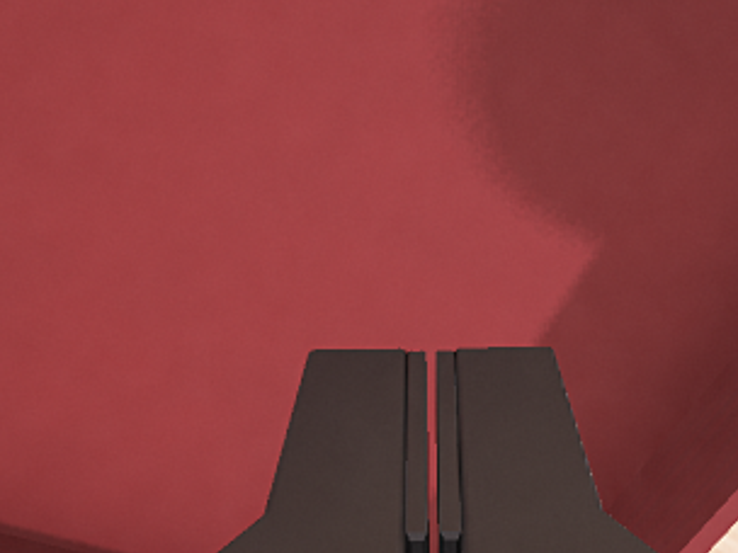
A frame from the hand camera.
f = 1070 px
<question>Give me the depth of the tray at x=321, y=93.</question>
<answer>around 0.168 metres</answer>
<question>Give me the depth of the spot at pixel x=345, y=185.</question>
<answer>around 0.179 metres</answer>
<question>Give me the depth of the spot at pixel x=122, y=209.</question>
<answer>around 0.182 metres</answer>
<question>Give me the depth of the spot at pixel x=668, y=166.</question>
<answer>around 0.176 metres</answer>
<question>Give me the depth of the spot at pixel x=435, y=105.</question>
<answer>around 0.169 metres</answer>
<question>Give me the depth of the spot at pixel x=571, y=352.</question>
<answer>around 0.201 metres</answer>
